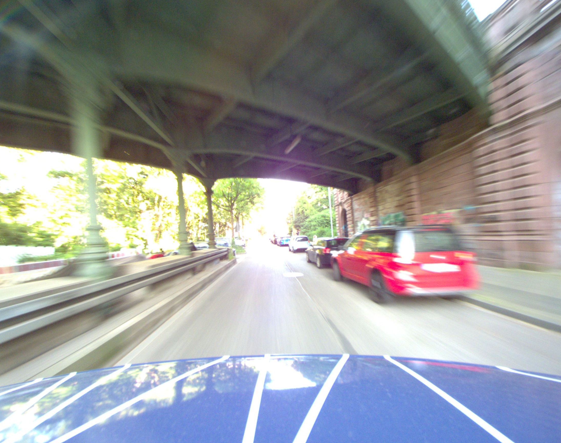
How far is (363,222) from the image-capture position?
18.2 m

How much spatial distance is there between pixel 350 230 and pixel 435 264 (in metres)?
16.5

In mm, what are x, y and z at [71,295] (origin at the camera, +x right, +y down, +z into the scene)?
(-2706, 953, 2788)

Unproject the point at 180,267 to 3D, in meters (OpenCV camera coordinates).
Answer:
(-2.77, 1.28, 6.14)

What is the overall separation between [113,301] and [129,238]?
23.8 m

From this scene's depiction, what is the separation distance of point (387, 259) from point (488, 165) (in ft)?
19.3

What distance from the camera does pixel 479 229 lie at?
27.5 ft

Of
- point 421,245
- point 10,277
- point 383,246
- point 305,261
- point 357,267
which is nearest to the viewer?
point 421,245

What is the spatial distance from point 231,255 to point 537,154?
497 inches

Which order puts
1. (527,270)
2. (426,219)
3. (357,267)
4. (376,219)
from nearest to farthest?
(357,267)
(527,270)
(426,219)
(376,219)

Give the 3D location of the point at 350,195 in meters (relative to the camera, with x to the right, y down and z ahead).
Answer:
(6.07, -2.18, 20.96)

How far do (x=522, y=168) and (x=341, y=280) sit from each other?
230 inches

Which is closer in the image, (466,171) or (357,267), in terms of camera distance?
(357,267)

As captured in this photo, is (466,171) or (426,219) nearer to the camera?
(466,171)

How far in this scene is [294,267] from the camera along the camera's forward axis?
40.1ft

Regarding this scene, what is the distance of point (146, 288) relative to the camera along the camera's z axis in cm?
426

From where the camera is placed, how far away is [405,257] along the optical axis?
447 cm

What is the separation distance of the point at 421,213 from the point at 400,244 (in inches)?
320

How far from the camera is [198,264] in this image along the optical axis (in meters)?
7.91

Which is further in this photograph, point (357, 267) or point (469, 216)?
point (469, 216)

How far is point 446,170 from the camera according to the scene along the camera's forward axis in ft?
32.2

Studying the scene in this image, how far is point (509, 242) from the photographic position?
730 centimetres

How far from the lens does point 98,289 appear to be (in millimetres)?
3630
